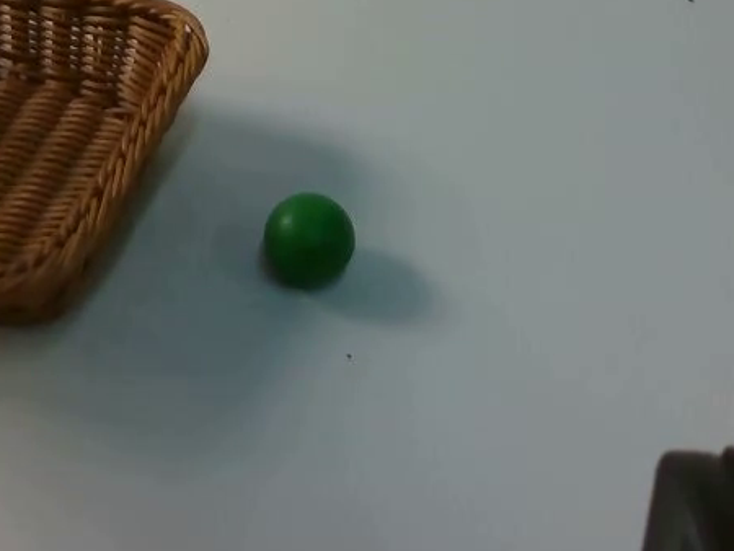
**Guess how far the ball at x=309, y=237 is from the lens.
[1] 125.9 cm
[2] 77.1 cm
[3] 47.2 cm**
3

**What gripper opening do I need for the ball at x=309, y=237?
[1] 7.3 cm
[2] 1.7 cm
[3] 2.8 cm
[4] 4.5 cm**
4

